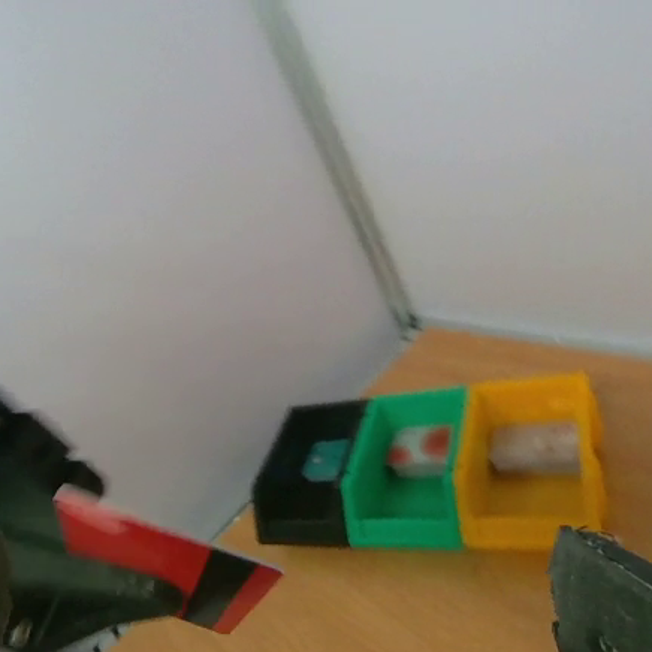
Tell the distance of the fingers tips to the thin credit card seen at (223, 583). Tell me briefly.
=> About 62 millimeters.
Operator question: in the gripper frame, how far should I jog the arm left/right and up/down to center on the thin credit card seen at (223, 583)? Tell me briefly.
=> Shift 14 millimeters left and 47 millimeters down.
